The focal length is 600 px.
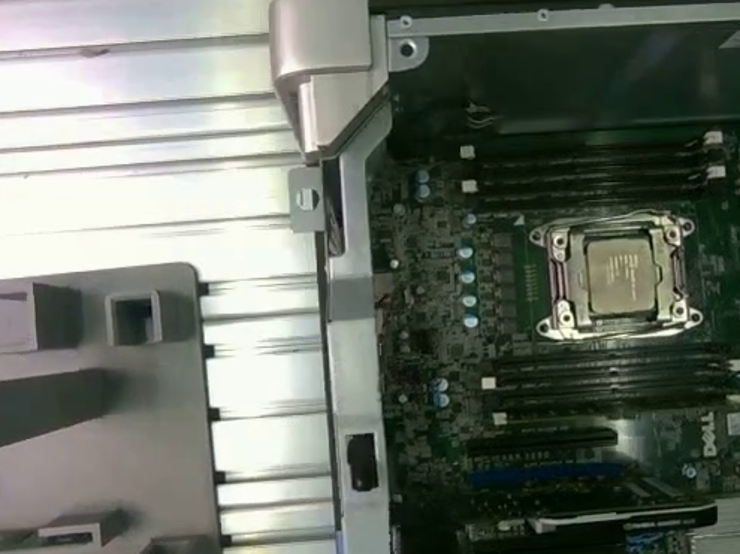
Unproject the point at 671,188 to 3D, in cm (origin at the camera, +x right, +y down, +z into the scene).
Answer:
(18.5, -5.4, 35.9)

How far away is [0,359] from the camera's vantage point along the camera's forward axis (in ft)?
1.202

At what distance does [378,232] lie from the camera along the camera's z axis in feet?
1.182

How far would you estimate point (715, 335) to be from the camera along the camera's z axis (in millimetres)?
353

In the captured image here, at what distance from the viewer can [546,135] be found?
0.364m

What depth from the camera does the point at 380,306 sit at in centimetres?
34.3

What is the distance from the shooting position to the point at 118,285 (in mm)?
371

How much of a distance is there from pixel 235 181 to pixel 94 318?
0.122 m

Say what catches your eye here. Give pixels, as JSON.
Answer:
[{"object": "holder", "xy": [59, 429]}]

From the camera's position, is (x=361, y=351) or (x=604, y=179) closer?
(x=361, y=351)

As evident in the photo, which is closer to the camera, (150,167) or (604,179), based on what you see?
(604,179)

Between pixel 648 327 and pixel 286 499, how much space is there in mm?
246

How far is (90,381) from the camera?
13.81 inches

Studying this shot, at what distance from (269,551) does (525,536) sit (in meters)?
0.157

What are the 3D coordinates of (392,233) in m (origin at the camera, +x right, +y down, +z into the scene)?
(0.014, -0.026, 0.360)

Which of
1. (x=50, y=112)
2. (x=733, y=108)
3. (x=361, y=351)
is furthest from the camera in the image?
(x=50, y=112)

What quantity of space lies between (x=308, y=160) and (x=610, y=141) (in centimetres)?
22.1

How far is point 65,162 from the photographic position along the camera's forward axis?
1.261ft
